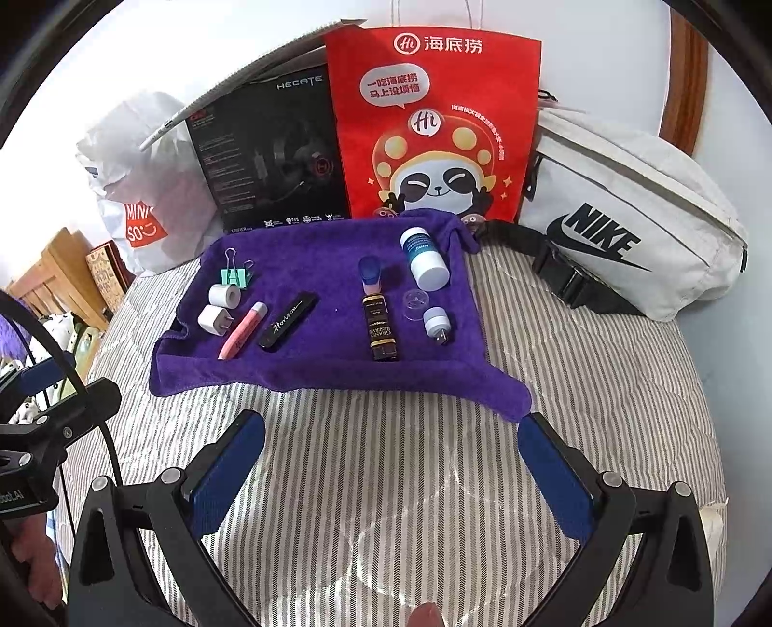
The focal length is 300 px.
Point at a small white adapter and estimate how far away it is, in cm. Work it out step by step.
Pixel: (437, 322)
Edge pixels: (433, 307), (442, 344)
Size in the image = √((442 − 433)² + (344 − 307)²) = 38 px
Physical size ≈ 3.5 cm
Distance from the camera = focal length × physical size / size in the image = 300 × 3.5 / 38 = 27.6 cm
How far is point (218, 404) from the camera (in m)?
0.257
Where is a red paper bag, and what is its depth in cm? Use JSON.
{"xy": [434, 120], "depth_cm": 26.9}
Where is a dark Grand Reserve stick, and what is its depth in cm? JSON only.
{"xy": [381, 328], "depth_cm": 28.1}
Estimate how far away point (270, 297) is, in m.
0.330
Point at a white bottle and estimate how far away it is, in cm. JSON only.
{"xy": [423, 258], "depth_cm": 30.1}
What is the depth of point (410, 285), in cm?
32.5
